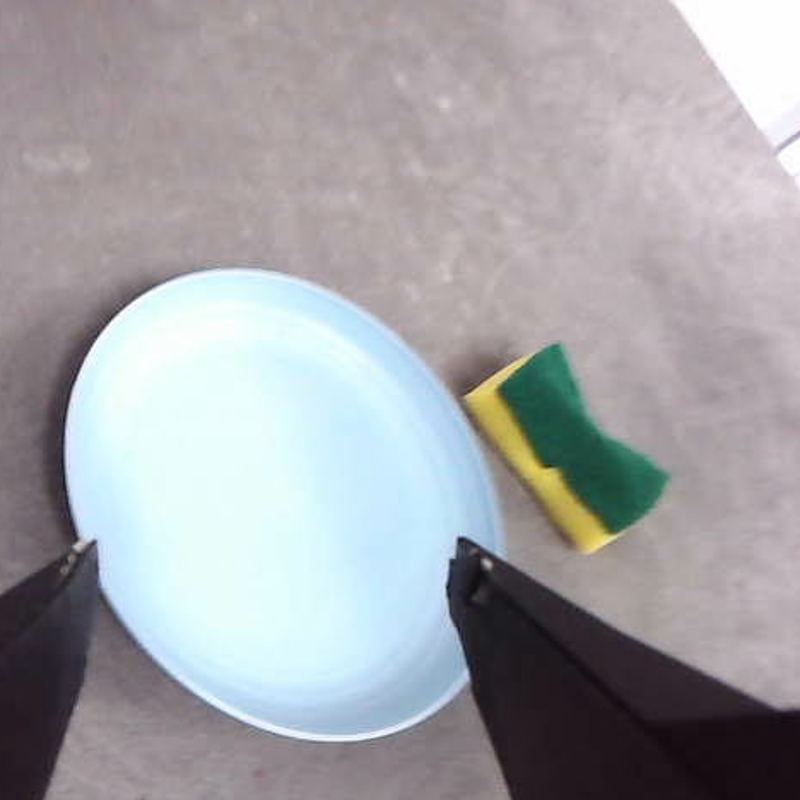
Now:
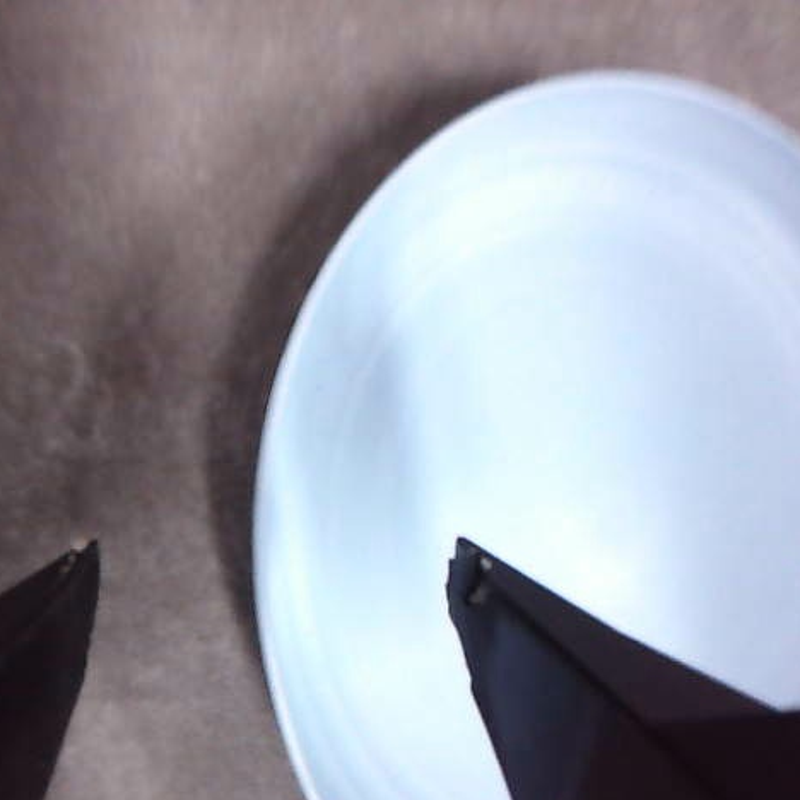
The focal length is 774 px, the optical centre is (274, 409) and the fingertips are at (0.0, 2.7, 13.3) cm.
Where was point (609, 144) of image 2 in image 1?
[249, 307]
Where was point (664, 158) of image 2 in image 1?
[282, 314]
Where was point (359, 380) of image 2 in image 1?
[116, 419]
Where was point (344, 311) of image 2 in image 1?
[102, 382]
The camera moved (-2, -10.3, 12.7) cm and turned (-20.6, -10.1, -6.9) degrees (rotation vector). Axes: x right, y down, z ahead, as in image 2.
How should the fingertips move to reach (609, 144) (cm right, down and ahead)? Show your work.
Match in image 1: (249, 307)
Lens distortion: small
With the camera's turn undone = (249, 307) rotated by (20.6, 10.1, 6.9) degrees = (426, -2)
Parallax in x = 426 - 609 = -183 px
Pixels from centre = 426 - 274 = 152 px
Depth = (focal length · move right - pixels from centre · move ahead) / parallax = (774 · (-2) - 152 · 12.7) / (-183) = (-1548 - 1930.4) / (-183) = -3478.4 / (-183) = 19.0 cm
Right of the camera = (x - centre x) · depth / focal length = (609 - 274) · 19.0 / 774 = 8.2 cm
Down from the camera = (y - centre y) · depth / focal length = (144 - 409) · 19.0 / 774 = -6.5 cm
From the fingertips = (right, down, depth) - fingertips = (8.2, -6.5, 19.0) - (0.0, 2.7, 13.3) = (8.2, -9.2, 5.7) cm
Between the fingers? no
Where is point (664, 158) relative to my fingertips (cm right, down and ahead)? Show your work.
Match in image 1: (282, 314)
Lens distortion: small
With the camera's turn undone = (282, 314) rotated by (20.6, 10.1, 6.9) degrees = (462, 10)
Parallax in x = 462 - 664 = -202 px
Pixels from centre = 462 - 274 = 188 px
Depth = (focal length · move right - pixels from centre · move ahead) / parallax = (774 · (-2) - 188 · 12.7) / (-202) = (-1548 - 2387.6) / (-202) = -3935.6 / (-202) = 19.5 cm
Right of the camera = (x - centre x) · depth / focal length = (664 - 274) · 19.5 / 774 = 9.8 cm
Down from the camera = (y - centre y) · depth / focal length = (158 - 409) · 19.5 / 774 = -6.3 cm
From the fingertips = (right, down, depth) - fingertips = (9.8, -6.3, 19.5) - (0.0, 2.7, 13.3) = (9.8, -9.0, 6.2) cm
Between the fingers? no
